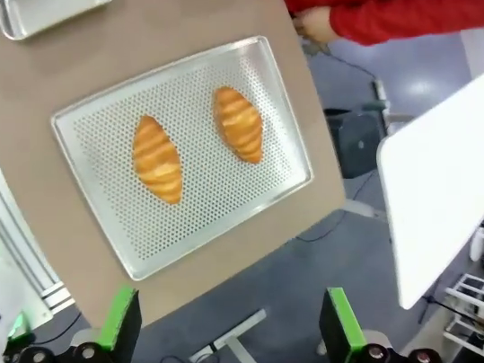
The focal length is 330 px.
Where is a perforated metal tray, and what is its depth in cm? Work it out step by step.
Position in the image: (150, 233)
Edge pixels: (152, 71), (230, 227)
Size in the image = √((230 − 152)² + (227 − 71)²) = 174 px
Real size ≈ 30.9 cm
Depth = focal length × real size ÷ size in the image = 330 × 30.9 ÷ 174 = 58.6 cm
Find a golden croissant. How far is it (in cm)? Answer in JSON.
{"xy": [155, 156], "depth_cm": 47.9}
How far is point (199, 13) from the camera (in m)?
0.508
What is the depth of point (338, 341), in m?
0.109
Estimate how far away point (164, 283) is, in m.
0.572
